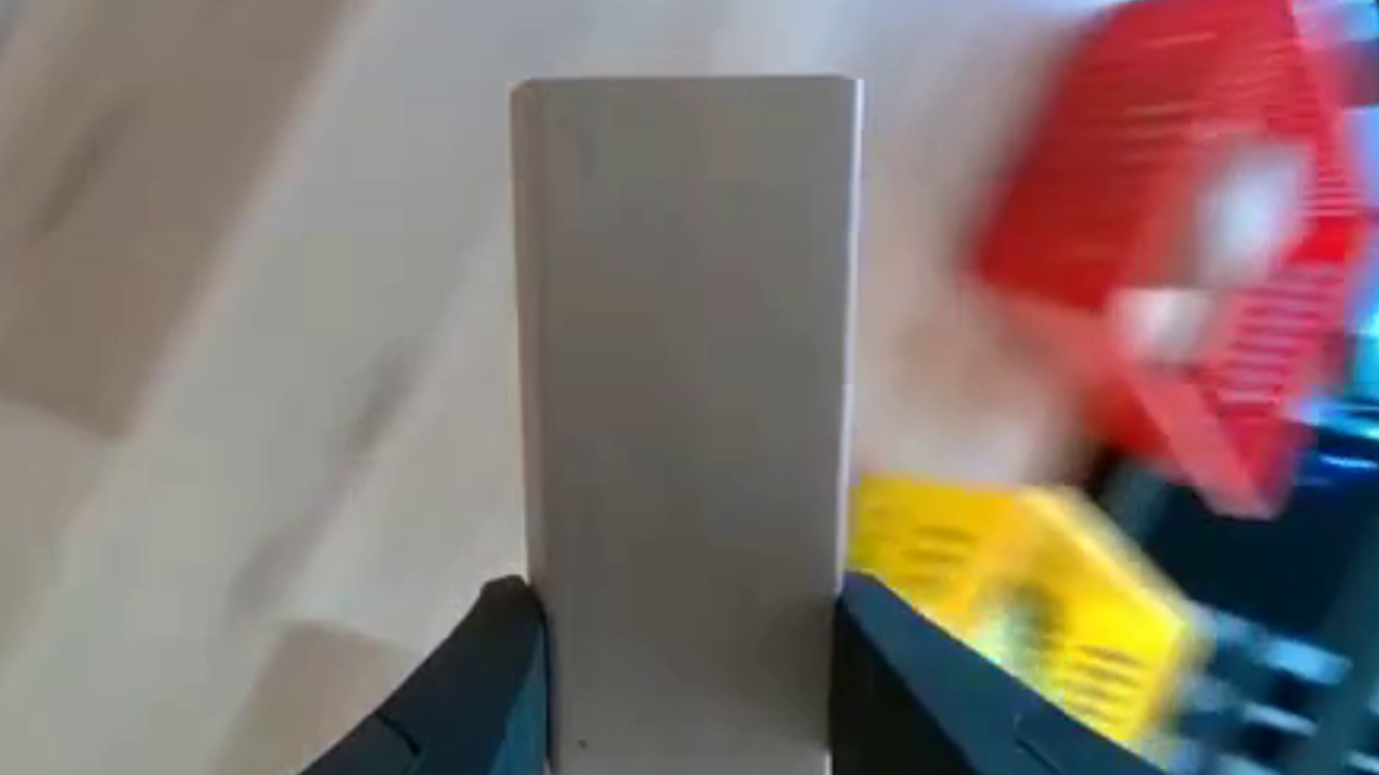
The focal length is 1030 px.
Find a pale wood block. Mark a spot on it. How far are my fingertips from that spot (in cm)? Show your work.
Where the fingertips would meet: at (671, 628), depth ≈ 10.9 cm
Pale wood block: at (687, 176), depth ≈ 8.4 cm
Forward = object depth - fingertip depth = 8.4 - 10.9 = -2.5 cm
Right of the fingertips ≈ -0.1 cm
Down from the fingertips ≈ -4.1 cm
Total distance = sqrt(forward^2 + right^2 + down^2) = sqrt((-2.5)^2 + (-0.1)^2 + (-4.1)^2) = 4.8 cm
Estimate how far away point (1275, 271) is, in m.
0.356
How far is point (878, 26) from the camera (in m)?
0.246
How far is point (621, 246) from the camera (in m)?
0.085
